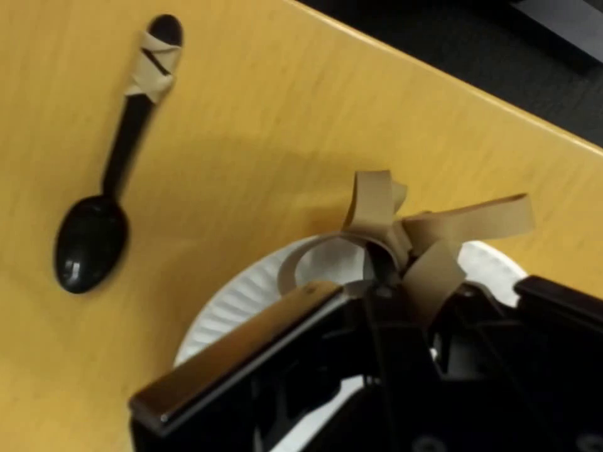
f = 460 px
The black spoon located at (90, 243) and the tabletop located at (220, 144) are 8.9 centimetres apart.
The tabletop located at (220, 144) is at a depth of 25.0 centimetres.
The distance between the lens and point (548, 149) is 23.5 centimetres.
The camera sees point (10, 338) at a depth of 30.2 centimetres.
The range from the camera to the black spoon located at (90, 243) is 25.5 centimetres.
